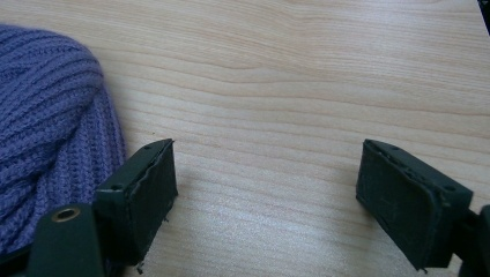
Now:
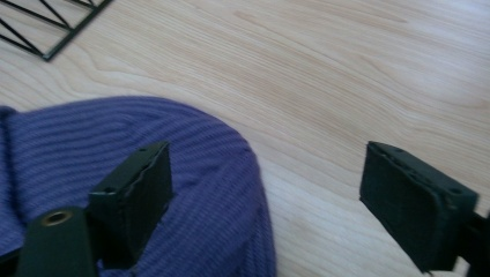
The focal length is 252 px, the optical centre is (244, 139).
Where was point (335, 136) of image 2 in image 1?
[212, 40]
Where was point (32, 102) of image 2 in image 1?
out of view
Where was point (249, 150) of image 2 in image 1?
[79, 50]
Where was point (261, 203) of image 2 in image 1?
[95, 105]
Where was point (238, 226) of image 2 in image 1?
[40, 125]
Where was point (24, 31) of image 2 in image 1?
out of view
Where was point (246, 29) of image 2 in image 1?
out of view
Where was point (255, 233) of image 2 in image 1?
[80, 137]
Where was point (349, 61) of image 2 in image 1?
out of view
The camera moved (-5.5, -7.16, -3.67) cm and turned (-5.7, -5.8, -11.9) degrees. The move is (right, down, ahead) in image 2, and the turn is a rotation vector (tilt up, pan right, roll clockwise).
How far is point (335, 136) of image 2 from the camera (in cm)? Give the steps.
In image 1: (212, 40)
Lens distortion: small
Corrected for the turn = (212, 40) rotated by (5.7, 5.8, 11.9) degrees = (261, 8)
Shift in y = 8 - 136 = -128 px
Pixels from centre = 8 - 139 = -131 px
Depth = (focal length × move down - pixels from centre × move ahead) / shift = (252 × (-7.16) - (-131) × (-3.67)) / (-128) = (-1804.32 - 480.77) / (-128) = -2285.09 / (-128) = 17.9 cm
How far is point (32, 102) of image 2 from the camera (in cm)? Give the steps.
In image 1: out of view, so can't triangulate
Estimated depth ≈ 18.9 cm
